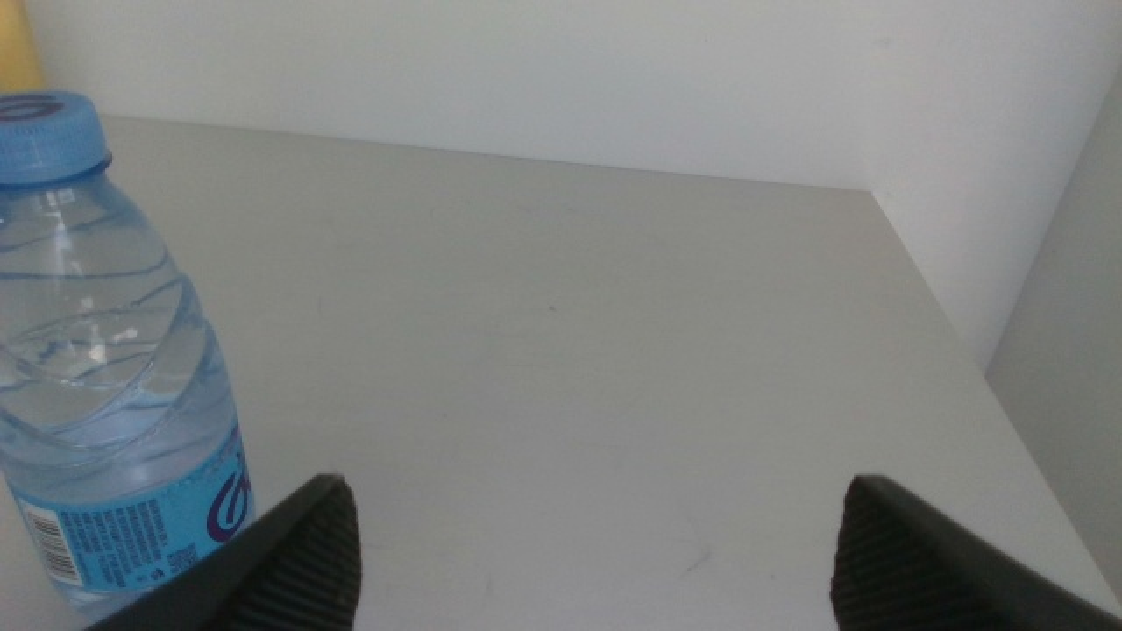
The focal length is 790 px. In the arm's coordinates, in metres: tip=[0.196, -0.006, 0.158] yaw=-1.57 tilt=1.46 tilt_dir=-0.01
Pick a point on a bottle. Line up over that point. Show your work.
Bottle: at (123, 456)
Going straight down, the gripper lands: below the picture
Offset right in the picture: about -0.120 m
Offset up in the picture: about 0.079 m
Picture right, in the arm's axes = (cos(yaw), sin(yaw)) = (cos(-1.57), sin(-1.57)) = (0.001, -1.000)
Picture up, in the arm's axes = (-sin(yaw), cos(yaw)) = (1.000, 0.001)
Move = offset right * picture right + offset up * picture up = -0.120 * (0.001, -1.000) + 0.079 * (1.000, 0.001) = (0.079, 0.120) m
Goal = tip + move = (0.196, -0.006) + (0.079, 0.120) = (0.275, 0.114) m
Length of the move = sqrt(0.079^2 + 0.120^2) = 0.144 m
Lined up before moving (within 0.02 m)? 0.144 >= 0.02, so no
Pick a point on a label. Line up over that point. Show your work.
Label: at (118, 544)
Going straight down, the gripper lands: below the picture
Offset right in the picture: about -0.127 m
Offset up in the picture: about 0.078 m
Picture right, in the arm's axes = (cos(yaw), sin(yaw)) = (cos(-1.57), sin(-1.57)) = (0.001, -1.000)
Picture up, in the arm's axes = (-sin(yaw), cos(yaw)) = (1.000, 0.001)
Move = offset right * picture right + offset up * picture up = -0.127 * (0.001, -1.000) + 0.078 * (1.000, 0.001) = (0.078, 0.127) m
Goal = tip + move = (0.196, -0.006) + (0.078, 0.127) = (0.274, 0.121) m
Length of the move = sqrt(0.078^2 + 0.127^2) = 0.149 m
Lined up before moving (within 0.02 m)? 0.149 >= 0.02, so no
